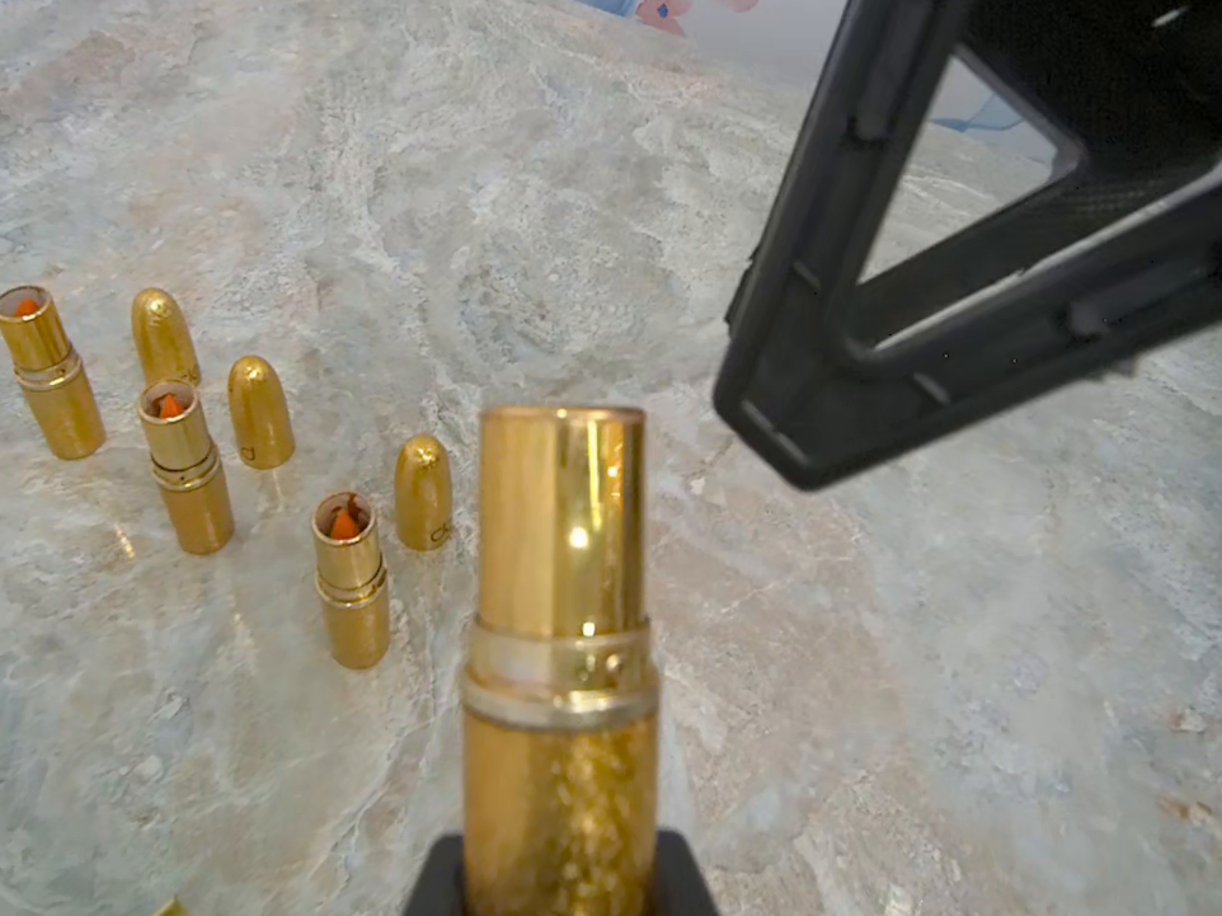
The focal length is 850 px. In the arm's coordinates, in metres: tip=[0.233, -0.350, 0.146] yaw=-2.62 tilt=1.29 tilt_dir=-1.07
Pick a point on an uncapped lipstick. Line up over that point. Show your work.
Uncapped lipstick: at (560, 793)
Spot straight below the gripper: (562, 863)
Offset right in the image: about -0.002 m
Offset up in the image: about -0.006 m (measured in the arm's xy plane; from this camera angle, the point appears above the landing spot)
Image right, in the arm's axes = (cos(yaw), sin(yaw)) = (cos(-2.62), sin(-2.62)) = (-0.867, -0.498)
Image up, in the arm's axes = (-sin(yaw), cos(yaw)) = (0.498, -0.867)
Move = offset right * image right + offset up * image up = -0.002 * (-0.867, -0.498) + (-0.006) * (0.498, -0.867) = (-0.001, 0.006) m
New position = tip + move = (0.233, -0.350) + (-0.001, 0.006) = (0.232, -0.344) m
Length of the move = sqrt((-0.001)^2 + 0.006^2) = 0.006 m
Lined up to begin with (within 0.02 m)? 0.006 < 0.02, so yes
